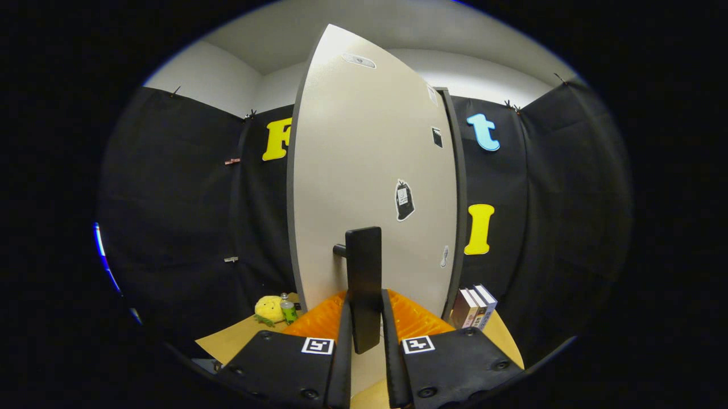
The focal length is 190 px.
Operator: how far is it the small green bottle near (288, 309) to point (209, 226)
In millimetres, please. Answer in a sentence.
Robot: As the crow flies, the small green bottle near (288, 309) to point (209, 226) is 652 millimetres.
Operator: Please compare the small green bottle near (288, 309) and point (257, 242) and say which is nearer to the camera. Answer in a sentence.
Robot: Looking at the small green bottle near (288, 309) and point (257, 242), what sits nearer the lens is the small green bottle near (288, 309).
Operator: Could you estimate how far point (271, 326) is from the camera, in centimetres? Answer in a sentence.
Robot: The estimated depth of point (271, 326) from the camera is 55.5 centimetres.
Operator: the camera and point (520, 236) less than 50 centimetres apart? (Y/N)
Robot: N
